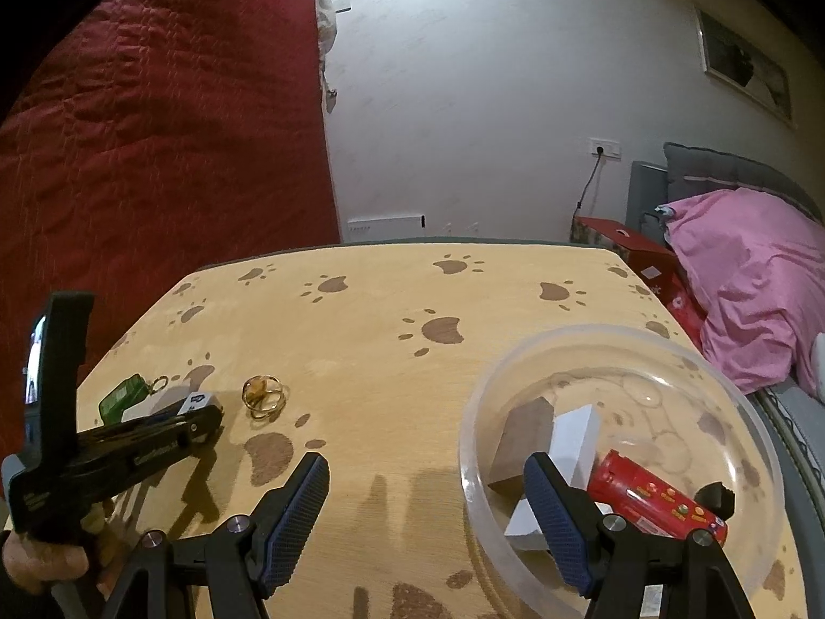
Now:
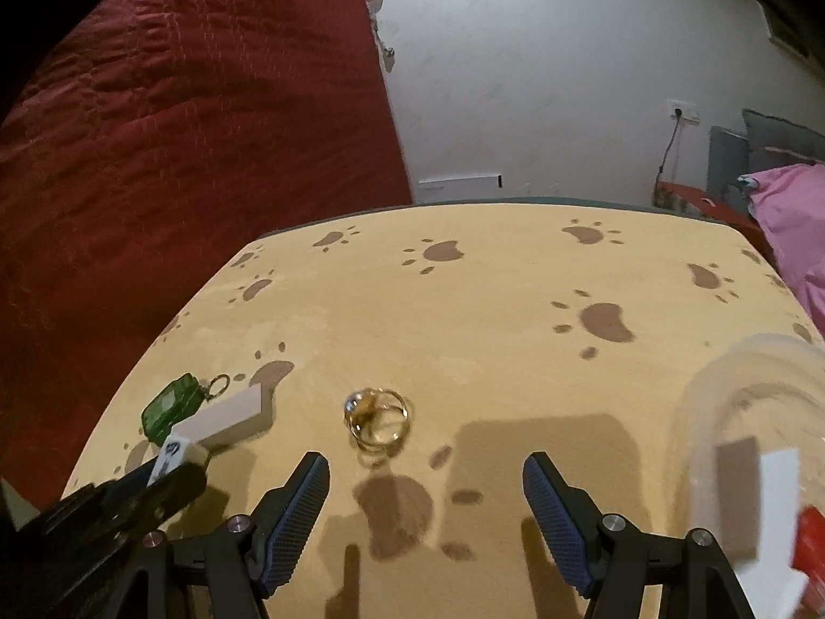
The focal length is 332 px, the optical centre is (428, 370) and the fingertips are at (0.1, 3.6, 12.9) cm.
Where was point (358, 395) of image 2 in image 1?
[251, 380]
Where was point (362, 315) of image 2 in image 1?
[266, 333]
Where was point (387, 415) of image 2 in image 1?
[272, 396]
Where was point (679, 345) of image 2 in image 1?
[503, 344]
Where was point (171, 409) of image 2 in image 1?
[123, 399]
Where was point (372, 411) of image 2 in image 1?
[263, 394]
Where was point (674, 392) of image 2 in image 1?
[483, 376]
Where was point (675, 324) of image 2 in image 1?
[505, 329]
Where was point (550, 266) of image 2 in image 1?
[411, 293]
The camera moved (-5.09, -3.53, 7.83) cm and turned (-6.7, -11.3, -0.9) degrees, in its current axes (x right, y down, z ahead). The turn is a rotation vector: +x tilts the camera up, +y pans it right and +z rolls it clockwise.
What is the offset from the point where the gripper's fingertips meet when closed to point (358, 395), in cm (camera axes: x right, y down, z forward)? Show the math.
Same point in image 1: (251, 380)
Lens distortion: large, but it mostly cancels out here
With the camera's turn undone = (251, 380) rotated by (6.7, 11.3, 0.9) degrees = (328, 340)
Disparity in y = 340 − 395 = -55 px
Pixels from centre = 340 − 370 = -30 px
Depth = (focal length × move down − pixels from centre × move ahead) / disparity = (332 × (-3.53) − (-30) × 7.83) / (-55) = (-1171.96 − (-234.9)) / (-55) = -937.06 / (-55) = 17.0 cm
Right of the camera = (x − centre x) × depth / focal length = (358 − 428) × 17.0 / 332 = -3.6 cm
Down from the camera = (y − centre y) × depth / focal length = (395 − 370) × 17.0 / 332 = 1.3 cm
From the fingertips = (right, down, depth) − fingertips = (-3.6, 1.3, 17.0) − (0.1, 3.6, 12.9) = (-3.7, -2.3, 4.1) cm
Between the fingers? no
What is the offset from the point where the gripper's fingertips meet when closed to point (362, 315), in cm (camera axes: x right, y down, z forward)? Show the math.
Same point in image 1: (266, 333)
Lens distortion: too large to triangulate
Depth by eye ≈ 25.5 cm
Right of the camera = (x − centre x) × depth / focal length = (362 − 428) × 25.5 / 332 = -5.1 cm
Down from the camera = (y − centre y) × depth / focal length = (315 − 370) × 25.5 / 332 = -4.2 cm
From the fingertips = (right, down, depth) − fingertips = (-5.1, -4.2, 25.5) − (0.1, 3.6, 12.9) = (-5.2, -7.8, 12.6) cm
Between the fingers? no
